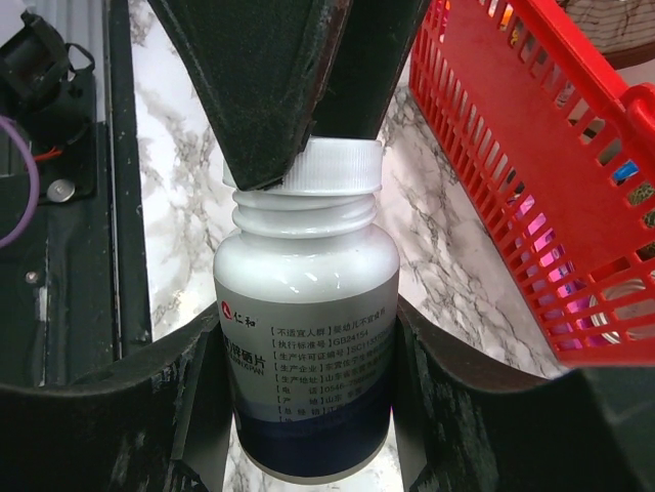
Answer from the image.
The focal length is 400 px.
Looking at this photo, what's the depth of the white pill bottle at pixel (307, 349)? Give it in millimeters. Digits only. 96
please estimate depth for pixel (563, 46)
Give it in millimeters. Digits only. 232
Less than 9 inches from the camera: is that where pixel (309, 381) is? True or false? True.
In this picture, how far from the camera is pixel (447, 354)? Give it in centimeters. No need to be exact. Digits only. 9
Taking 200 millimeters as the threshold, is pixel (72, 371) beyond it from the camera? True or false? True.
